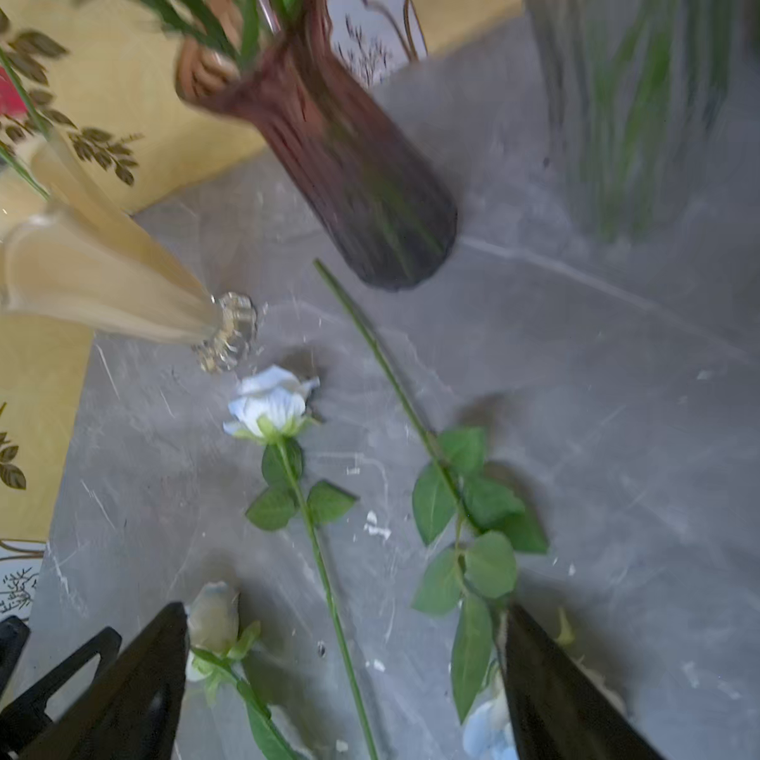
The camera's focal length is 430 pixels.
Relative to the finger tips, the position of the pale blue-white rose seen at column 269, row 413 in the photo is higher.
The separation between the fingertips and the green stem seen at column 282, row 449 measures 11.7 inches.
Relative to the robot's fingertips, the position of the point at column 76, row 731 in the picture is lower.
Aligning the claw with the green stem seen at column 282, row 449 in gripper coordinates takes 2.0 inches to the left and 5.4 inches down.
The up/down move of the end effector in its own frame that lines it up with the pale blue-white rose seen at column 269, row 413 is 3.8 inches down.
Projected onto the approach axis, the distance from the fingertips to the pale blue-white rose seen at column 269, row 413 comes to 9.9 inches.
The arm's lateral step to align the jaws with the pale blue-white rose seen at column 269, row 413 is 2.3 inches to the left.
